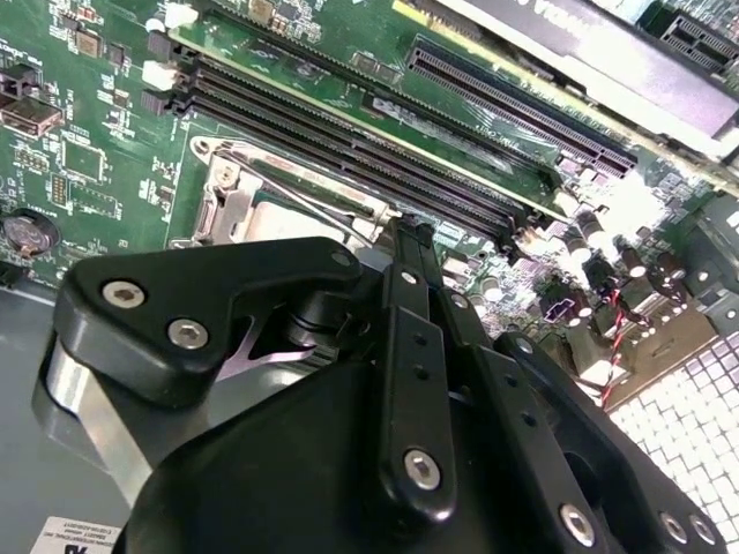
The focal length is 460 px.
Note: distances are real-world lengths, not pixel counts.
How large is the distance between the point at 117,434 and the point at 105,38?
5.82 inches

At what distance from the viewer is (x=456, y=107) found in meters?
0.16

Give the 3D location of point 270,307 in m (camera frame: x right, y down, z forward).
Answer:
(-0.021, 0.007, 0.100)

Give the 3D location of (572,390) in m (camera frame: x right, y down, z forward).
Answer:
(0.048, 0.028, 0.108)

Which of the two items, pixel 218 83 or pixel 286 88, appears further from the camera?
pixel 218 83

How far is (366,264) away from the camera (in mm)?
128

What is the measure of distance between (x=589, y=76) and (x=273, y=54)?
93 millimetres

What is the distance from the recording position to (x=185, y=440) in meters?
0.07

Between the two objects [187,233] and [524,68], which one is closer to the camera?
[524,68]

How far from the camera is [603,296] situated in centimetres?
19.3

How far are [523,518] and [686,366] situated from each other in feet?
0.52

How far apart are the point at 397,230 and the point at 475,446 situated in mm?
85

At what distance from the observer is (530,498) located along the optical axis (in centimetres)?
6.7

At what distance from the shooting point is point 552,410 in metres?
0.11

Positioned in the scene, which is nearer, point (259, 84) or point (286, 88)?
point (286, 88)

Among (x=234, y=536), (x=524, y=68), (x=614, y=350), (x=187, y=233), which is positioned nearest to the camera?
(x=234, y=536)

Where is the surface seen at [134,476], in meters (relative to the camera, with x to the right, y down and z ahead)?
(-0.034, 0.029, 0.066)

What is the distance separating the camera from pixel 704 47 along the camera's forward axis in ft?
0.45

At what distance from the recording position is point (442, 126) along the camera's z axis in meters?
0.16

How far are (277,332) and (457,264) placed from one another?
4.36 inches

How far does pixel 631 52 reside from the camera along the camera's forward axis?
0.09 metres

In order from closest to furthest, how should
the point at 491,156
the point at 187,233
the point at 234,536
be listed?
the point at 234,536 → the point at 491,156 → the point at 187,233

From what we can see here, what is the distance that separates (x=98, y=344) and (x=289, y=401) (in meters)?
0.03
